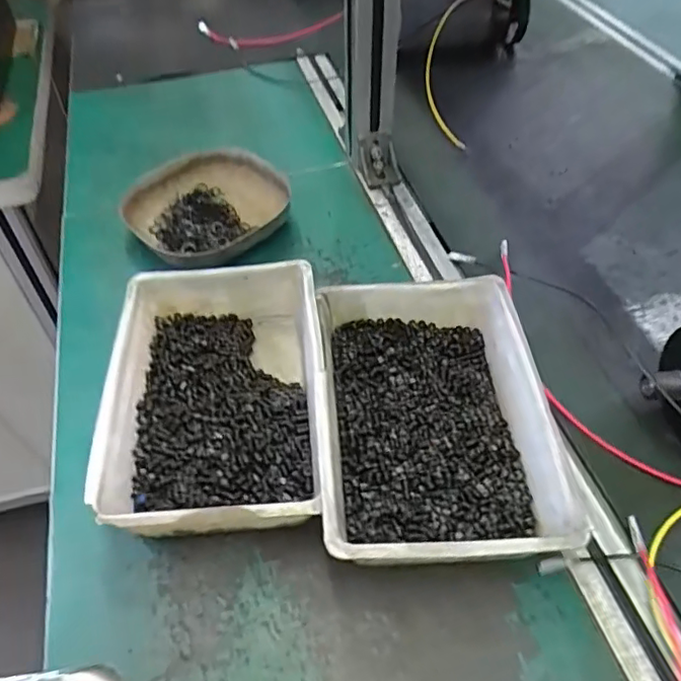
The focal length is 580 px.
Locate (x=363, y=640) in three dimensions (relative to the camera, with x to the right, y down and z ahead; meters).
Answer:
(0.013, 0.167, 0.324)

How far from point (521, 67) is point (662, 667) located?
0.677 metres

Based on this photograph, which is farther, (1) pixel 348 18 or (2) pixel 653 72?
(2) pixel 653 72

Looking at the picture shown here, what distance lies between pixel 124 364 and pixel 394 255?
0.818 ft

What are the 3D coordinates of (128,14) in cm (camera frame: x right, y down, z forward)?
(-33.0, -50.6, 90.4)

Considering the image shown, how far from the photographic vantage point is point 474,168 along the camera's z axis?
0.595 m

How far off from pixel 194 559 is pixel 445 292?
248mm

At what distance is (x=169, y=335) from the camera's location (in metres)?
0.446

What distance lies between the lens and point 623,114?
2.197 ft

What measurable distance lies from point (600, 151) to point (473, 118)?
0.140 metres

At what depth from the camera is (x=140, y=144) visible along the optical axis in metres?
0.691

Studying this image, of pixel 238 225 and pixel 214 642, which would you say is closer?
pixel 214 642

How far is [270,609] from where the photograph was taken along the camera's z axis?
33.5 cm

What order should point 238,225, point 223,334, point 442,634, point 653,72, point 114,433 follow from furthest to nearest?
point 653,72
point 238,225
point 223,334
point 114,433
point 442,634

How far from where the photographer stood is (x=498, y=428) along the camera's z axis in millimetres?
397

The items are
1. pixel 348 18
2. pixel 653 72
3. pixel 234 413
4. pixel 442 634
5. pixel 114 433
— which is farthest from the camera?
pixel 653 72

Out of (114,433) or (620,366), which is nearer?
(114,433)

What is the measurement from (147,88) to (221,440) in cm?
55.6

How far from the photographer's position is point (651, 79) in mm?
713

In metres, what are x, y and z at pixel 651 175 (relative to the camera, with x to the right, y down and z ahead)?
(0.317, -0.168, 0.594)

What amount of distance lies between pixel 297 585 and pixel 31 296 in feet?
1.820

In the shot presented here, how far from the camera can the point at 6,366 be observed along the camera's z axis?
750 mm

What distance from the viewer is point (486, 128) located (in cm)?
64.4
